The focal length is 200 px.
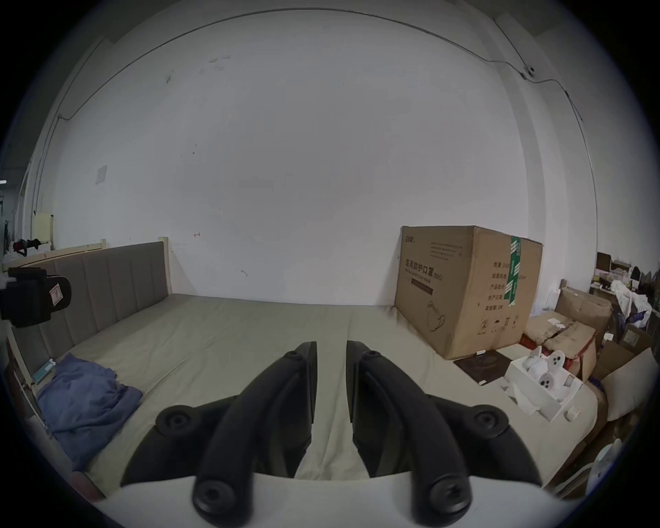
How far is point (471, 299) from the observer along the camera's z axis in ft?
1.81

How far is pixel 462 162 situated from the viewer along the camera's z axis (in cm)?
103.6

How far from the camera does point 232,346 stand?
61.8 centimetres

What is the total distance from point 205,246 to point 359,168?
103.7cm

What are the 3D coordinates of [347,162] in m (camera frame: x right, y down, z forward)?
(0.098, -0.583, 1.023)

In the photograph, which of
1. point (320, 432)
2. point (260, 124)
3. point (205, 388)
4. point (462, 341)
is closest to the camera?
point (320, 432)

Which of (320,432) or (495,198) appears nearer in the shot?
(320,432)

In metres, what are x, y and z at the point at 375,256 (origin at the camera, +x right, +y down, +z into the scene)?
(0.271, -0.044, 1.131)

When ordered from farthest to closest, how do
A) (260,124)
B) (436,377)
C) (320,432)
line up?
(260,124)
(436,377)
(320,432)

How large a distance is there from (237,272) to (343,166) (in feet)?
2.87

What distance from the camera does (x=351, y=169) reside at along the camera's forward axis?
103.2 centimetres

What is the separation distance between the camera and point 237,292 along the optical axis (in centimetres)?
110.1

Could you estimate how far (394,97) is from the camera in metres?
0.95

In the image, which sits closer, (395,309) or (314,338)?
(314,338)

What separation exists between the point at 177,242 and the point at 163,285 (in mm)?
299

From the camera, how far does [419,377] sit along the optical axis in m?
0.51

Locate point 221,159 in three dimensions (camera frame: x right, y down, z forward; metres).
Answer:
(-0.656, -0.636, 0.960)

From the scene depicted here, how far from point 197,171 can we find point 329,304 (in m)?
1.18

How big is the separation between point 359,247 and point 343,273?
17.6cm

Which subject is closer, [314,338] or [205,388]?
[205,388]

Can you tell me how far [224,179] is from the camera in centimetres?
98.6

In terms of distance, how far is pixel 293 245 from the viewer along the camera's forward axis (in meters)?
1.09

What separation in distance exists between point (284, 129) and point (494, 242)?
1196mm
